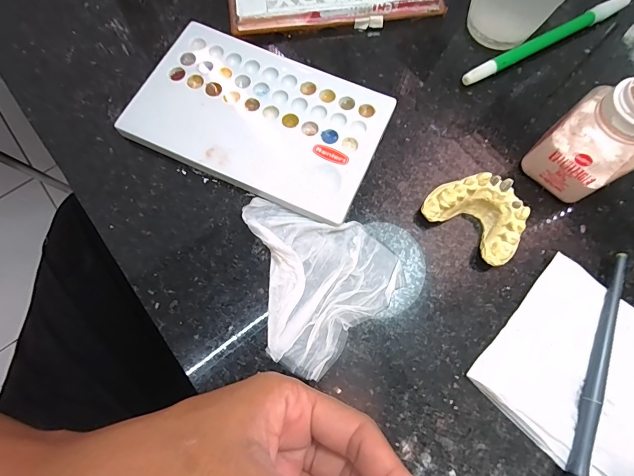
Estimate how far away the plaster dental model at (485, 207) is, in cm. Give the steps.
Edges: (432, 191), (516, 251)
Real size ≈ 6.0 cm
Size in the image = sqrt((516 - 432)^2 + (251 - 191)^2) = 103 px
Focal length ≈ 360 px
Depth = focal length * real size / size in the image = 360 * 6.0 / 103 = 21.0 cm
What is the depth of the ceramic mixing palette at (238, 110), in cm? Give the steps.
Edges: (151, 72), (368, 164)
Real size ≈ 15.1 cm
Size in the image = sqrt((368 - 151)^2 + (164 - 72)^2) = 236 px
Depth = focal length * real size / size in the image = 360 * 15.1 / 236 = 23.0 cm
